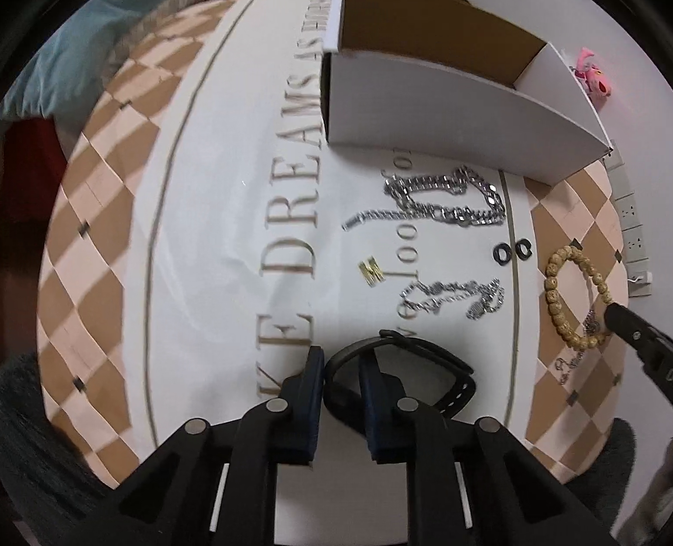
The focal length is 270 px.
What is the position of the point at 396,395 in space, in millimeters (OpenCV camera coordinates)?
(21, 44, 87)

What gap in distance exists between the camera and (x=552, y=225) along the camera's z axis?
149 mm

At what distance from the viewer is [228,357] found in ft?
0.420

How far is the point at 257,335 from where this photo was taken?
0.429 feet

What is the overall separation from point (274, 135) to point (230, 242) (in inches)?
2.87

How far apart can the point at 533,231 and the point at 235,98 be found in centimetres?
22.9

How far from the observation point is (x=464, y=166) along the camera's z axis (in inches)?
5.96

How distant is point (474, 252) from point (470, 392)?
80 mm

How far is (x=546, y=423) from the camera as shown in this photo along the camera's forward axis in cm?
12.8

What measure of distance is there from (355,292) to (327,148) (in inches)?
3.41

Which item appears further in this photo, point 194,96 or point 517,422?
point 194,96

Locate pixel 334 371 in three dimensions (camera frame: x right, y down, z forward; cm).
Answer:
(-0.1, 4.5, 11.7)

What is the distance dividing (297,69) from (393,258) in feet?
0.525

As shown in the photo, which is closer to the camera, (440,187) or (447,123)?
(447,123)

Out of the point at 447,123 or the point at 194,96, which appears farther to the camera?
the point at 194,96

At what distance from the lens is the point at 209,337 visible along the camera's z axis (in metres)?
0.129

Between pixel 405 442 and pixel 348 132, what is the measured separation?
5.97 inches

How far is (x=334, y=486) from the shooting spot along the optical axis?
11.9 centimetres

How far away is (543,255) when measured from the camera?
0.145 meters

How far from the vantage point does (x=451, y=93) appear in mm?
99

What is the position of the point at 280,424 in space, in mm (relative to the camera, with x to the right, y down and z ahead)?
(-17, 46, 71)
